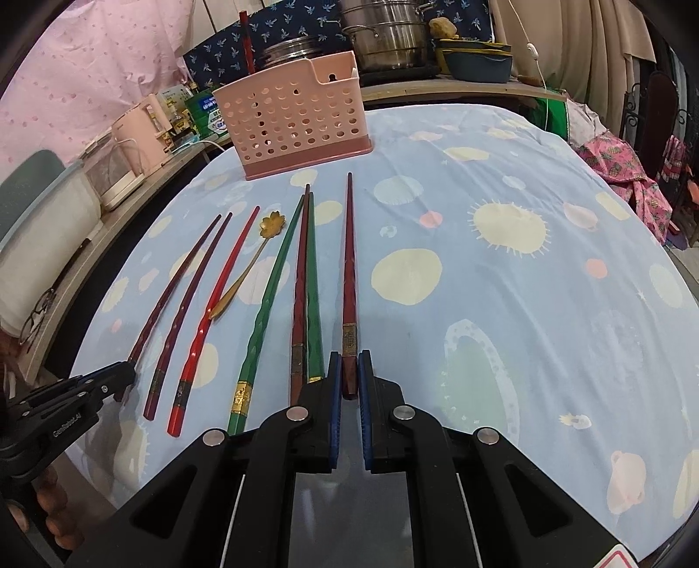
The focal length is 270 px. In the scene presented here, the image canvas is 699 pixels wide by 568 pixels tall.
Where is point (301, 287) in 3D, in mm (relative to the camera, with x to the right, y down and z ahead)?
(-33, -4, 180)

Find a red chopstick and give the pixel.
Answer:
(246, 39)

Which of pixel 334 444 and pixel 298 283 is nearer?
pixel 334 444

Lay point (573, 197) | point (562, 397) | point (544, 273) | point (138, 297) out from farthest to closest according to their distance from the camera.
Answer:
1. point (138, 297)
2. point (573, 197)
3. point (544, 273)
4. point (562, 397)

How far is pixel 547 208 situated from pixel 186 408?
12.43 inches

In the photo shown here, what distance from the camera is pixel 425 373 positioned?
0.420 feet

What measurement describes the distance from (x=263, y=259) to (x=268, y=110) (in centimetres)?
20.9

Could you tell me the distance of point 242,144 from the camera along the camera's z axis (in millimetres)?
307

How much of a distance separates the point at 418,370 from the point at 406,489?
0.195ft

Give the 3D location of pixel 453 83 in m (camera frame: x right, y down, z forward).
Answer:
(0.294, -0.606, 0.562)

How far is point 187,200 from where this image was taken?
372 mm

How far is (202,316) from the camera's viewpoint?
0.623ft

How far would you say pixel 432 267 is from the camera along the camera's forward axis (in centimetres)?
16.9

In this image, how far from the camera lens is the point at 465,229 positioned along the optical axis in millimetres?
184

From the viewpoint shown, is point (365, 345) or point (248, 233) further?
point (248, 233)

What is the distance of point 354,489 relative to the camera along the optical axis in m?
0.098

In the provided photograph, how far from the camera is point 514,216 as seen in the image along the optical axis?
0.596ft

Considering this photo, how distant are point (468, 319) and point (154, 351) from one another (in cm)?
23.5
